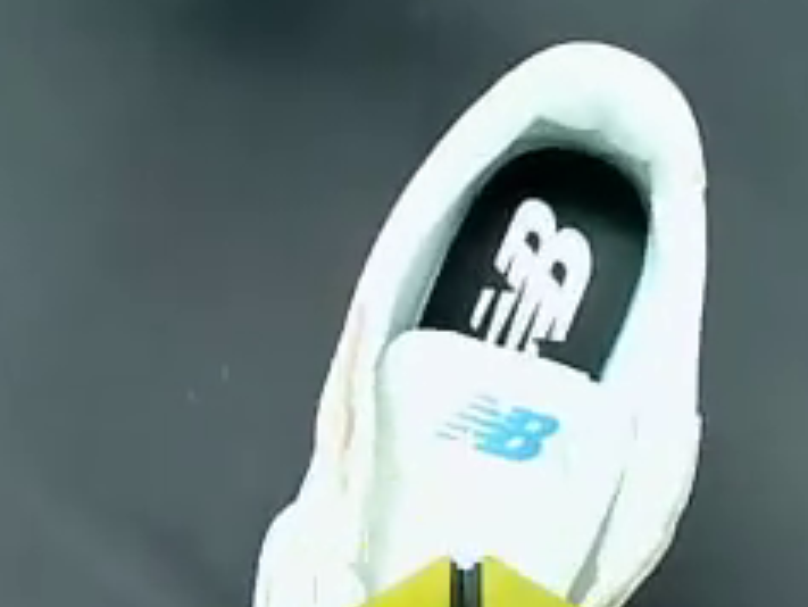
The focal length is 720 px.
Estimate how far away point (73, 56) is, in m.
0.273
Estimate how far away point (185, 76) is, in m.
0.272
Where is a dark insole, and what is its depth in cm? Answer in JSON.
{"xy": [540, 267], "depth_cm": 26.1}
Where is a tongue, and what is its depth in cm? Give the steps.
Pixel: (502, 445)
Edges: (381, 456), (619, 472)
Apparent span = sqrt((619 - 381)**2 + (472 - 456)**2) = 239 px
Physical span ~ 5.2 cm
Distance from the camera = focal length * physical span / apparent span = 720 * 5.2 / 239 = 15.7 cm
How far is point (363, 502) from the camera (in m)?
0.154
